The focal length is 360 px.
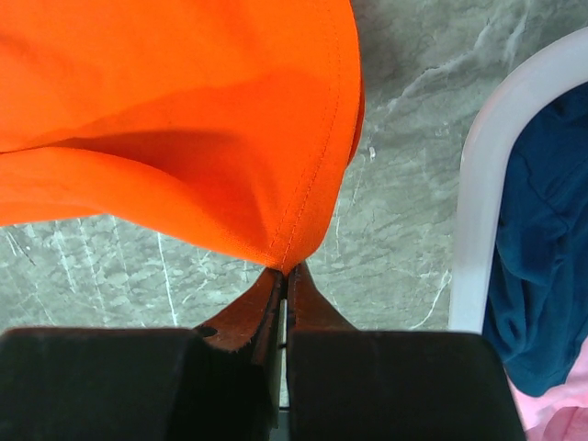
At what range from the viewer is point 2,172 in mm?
266

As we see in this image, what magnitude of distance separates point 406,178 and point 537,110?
131mm

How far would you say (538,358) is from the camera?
0.675ft

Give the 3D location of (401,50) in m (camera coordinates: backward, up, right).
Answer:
(-0.194, 0.091, 0.054)

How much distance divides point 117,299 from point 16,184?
0.14 meters

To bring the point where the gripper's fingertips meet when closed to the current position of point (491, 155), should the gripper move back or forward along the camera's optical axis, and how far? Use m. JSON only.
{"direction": "back", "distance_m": 0.038}

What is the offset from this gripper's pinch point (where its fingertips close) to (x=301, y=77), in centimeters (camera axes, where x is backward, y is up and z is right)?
(-4.4, 9.4, 0.6)

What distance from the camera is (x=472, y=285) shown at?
0.455ft

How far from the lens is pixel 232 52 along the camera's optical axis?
0.20 metres

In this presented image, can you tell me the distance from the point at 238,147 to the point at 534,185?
15.5 centimetres

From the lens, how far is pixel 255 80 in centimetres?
20.6

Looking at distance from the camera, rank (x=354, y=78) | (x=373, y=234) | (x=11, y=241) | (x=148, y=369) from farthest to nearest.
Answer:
(x=11, y=241) > (x=373, y=234) > (x=354, y=78) > (x=148, y=369)

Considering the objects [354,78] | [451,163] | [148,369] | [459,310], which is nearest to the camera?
[148,369]

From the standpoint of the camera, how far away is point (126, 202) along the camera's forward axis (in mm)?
242

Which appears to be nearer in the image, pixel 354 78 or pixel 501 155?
pixel 501 155

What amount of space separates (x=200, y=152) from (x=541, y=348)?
233mm

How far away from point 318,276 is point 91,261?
0.697 feet

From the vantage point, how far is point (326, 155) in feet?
0.54

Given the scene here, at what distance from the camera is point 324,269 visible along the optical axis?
286mm

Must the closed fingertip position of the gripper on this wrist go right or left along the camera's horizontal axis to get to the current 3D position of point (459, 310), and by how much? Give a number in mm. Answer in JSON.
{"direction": "right", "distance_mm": 70}

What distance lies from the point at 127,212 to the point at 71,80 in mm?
92

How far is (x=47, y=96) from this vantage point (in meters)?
0.24

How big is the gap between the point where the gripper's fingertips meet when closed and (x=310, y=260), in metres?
0.14

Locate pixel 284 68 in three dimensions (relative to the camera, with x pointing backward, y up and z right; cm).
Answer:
(-19.7, 8.2, -0.9)

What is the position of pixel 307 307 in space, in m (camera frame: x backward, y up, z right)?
(-0.091, -0.022, 0.001)

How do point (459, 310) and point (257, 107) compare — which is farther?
point (257, 107)

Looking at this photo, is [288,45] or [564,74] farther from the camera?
[288,45]
